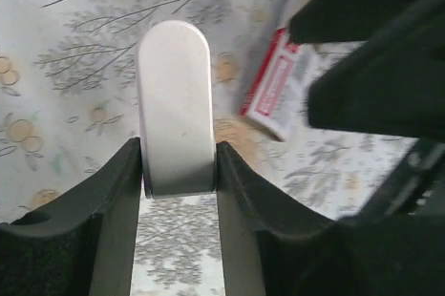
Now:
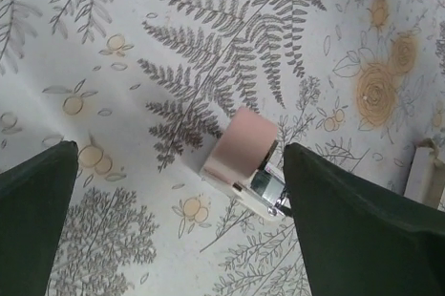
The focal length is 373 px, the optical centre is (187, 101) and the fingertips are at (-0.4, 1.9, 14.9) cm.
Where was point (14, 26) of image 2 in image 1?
out of view
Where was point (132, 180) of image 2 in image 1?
out of view
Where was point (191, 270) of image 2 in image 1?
[33, 22]
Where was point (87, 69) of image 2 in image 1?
out of view
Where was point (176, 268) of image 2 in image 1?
[16, 15]
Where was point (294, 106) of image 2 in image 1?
out of view
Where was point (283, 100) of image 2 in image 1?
out of view
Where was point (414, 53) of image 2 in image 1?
out of view
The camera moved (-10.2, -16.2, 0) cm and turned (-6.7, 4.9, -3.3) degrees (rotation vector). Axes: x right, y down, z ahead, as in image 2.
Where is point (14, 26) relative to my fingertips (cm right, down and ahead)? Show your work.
In image 1: out of view, so can't triangulate
Depth by eye ≈ 15.0 cm
Right of the camera = (x - centre x) * depth / focal length = (14 - 187) * 15.0 / 373 = -7.0 cm
Down from the camera = (y - centre y) * depth / focal length = (26 - 101) * 15.0 / 373 = -3.0 cm
Offset = (right, down, depth) - fingertips = (-7.0, -3.0, 15.0) - (-0.4, 1.9, 14.9) = (-6.6, -4.9, 0.1) cm
If I closed now, would that point be between the fingertips? no
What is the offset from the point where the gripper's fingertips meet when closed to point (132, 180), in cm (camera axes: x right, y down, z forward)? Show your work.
In image 1: out of view, so can't triangulate
Depth by eye ≈ 17.6 cm
Right of the camera = (x - centre x) * depth / focal length = (132 - 187) * 17.6 / 373 = -2.6 cm
Down from the camera = (y - centre y) * depth / focal length = (180 - 101) * 17.6 / 373 = 3.7 cm
Offset = (right, down, depth) - fingertips = (-2.6, 3.7, 17.6) - (-0.4, 1.9, 14.9) = (-2.2, 1.8, 2.7) cm
If I closed now, would that point be between the fingertips? no
